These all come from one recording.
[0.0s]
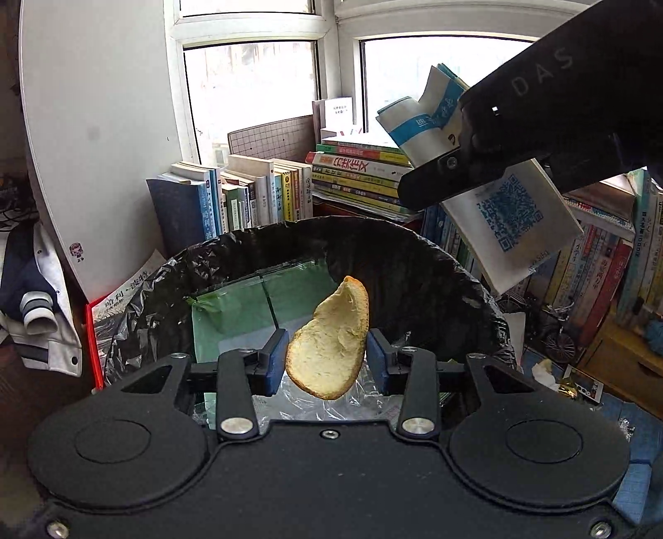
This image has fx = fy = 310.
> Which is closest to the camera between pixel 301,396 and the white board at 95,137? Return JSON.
{"answer": "pixel 301,396"}
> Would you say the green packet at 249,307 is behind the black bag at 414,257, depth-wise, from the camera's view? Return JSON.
{"answer": true}
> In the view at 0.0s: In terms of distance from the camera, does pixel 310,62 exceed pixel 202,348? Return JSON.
{"answer": true}
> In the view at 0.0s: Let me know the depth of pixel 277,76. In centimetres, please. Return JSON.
{"answer_cm": 66.6}
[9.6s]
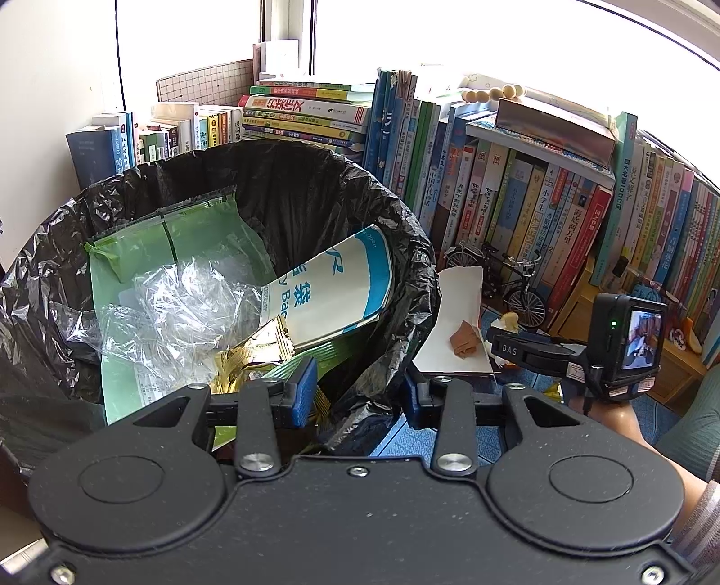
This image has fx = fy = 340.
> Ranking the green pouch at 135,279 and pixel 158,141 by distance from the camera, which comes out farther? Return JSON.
{"answer": "pixel 158,141"}
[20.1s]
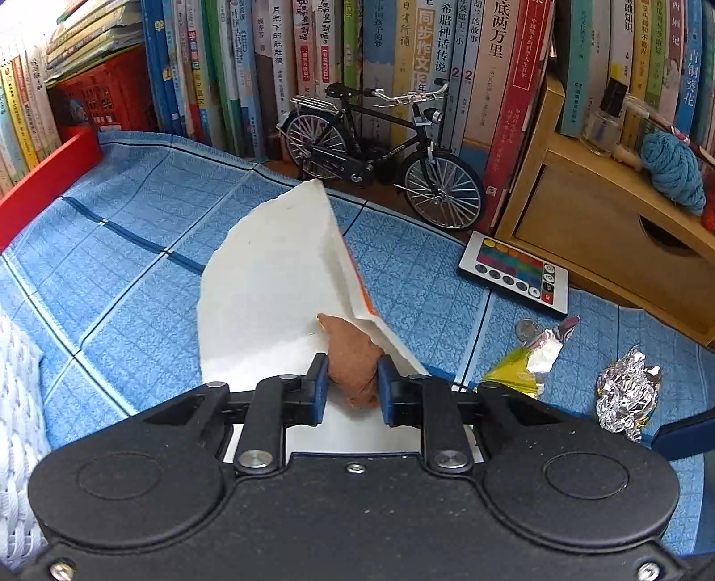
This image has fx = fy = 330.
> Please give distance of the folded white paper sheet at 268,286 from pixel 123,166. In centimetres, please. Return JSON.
{"answer_cm": 27.7}
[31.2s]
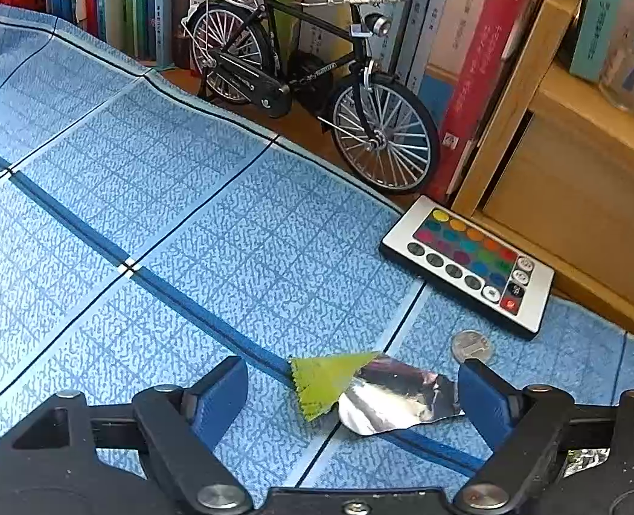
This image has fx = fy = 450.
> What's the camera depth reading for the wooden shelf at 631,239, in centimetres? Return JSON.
{"answer_cm": 18.1}
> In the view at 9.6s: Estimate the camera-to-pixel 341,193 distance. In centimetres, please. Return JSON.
{"answer_cm": 22.1}
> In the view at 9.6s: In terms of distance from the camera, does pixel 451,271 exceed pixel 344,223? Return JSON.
{"answer": true}
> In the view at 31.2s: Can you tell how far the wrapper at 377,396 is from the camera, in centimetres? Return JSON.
{"answer_cm": 15.7}
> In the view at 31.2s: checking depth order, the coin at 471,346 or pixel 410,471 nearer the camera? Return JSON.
{"answer": "pixel 410,471"}
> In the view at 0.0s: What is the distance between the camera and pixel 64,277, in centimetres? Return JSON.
{"answer_cm": 45.9}
